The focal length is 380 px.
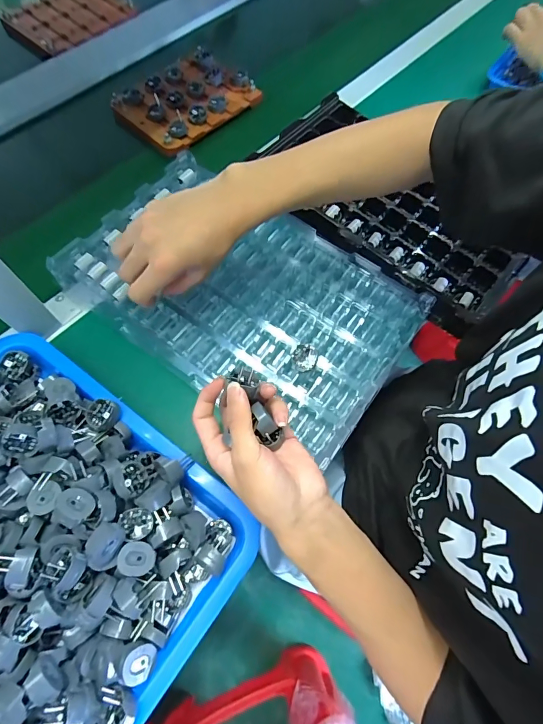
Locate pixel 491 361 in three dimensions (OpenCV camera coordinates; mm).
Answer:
(161, 0, 282)

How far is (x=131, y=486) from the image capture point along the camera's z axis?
325mm

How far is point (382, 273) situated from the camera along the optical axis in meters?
0.439

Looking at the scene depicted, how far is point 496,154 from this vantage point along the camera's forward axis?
0.939ft

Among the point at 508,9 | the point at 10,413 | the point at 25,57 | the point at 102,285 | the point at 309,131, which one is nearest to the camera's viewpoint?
the point at 10,413

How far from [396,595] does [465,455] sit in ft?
0.456

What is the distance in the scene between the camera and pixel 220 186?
13.23 inches

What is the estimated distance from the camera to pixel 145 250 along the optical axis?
33.7 cm

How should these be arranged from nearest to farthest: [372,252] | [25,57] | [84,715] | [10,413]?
1. [84,715]
2. [10,413]
3. [372,252]
4. [25,57]

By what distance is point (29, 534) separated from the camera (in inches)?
12.28

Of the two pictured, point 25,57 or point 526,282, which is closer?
point 526,282

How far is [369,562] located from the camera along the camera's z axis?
0.306m

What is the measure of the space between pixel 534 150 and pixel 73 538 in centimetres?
45.4

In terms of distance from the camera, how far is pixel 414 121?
1.112 ft

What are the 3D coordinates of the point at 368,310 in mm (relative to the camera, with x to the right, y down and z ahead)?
(111, -59, 439)

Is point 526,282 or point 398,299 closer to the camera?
point 526,282

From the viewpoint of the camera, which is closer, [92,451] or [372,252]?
[92,451]

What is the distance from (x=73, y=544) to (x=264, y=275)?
323 millimetres

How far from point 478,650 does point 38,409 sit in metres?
0.395

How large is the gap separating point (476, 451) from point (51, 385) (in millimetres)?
362

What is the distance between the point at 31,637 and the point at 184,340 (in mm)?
276

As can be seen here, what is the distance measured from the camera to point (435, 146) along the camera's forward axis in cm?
33.5

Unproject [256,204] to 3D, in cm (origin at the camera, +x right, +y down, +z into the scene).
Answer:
(-1.4, -14.0, 34.2)
